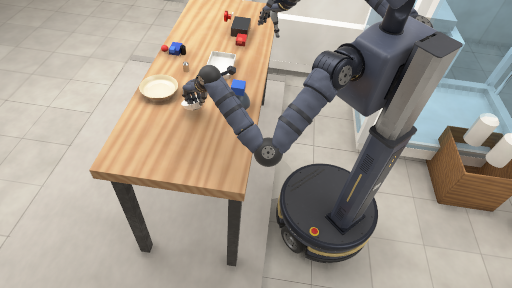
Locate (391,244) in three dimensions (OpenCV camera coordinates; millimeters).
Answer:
(790, 586, 1930)

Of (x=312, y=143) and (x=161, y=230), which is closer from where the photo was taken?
(x=161, y=230)

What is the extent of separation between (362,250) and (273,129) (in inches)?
39.85

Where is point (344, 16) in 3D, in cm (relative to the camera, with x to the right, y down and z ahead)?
(87.4, -125.9, 326.9)

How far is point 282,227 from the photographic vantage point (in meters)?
1.899

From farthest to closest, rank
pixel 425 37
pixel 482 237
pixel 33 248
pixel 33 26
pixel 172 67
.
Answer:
pixel 33 26 → pixel 482 237 → pixel 33 248 → pixel 172 67 → pixel 425 37

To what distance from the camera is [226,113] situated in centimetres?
103.9

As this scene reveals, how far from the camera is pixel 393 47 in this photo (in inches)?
39.44

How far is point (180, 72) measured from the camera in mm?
1528

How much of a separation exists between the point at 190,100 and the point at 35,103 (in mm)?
1848

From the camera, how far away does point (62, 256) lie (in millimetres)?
1701

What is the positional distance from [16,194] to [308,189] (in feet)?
5.620

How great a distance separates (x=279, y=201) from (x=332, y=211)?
287 mm

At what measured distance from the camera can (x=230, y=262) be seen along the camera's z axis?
170.4cm

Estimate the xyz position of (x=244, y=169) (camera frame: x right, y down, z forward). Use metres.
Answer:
(-0.041, 0.091, 1.185)

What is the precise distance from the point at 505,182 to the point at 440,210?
15.28 inches

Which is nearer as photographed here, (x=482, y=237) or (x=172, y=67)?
(x=172, y=67)

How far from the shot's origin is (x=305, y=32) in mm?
2611

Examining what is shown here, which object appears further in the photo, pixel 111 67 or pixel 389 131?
pixel 111 67

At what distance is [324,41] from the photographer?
2646 mm

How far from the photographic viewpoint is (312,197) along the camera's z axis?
5.886 feet

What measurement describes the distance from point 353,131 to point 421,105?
142.6cm

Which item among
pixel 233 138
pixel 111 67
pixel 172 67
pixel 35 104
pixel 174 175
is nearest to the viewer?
pixel 174 175
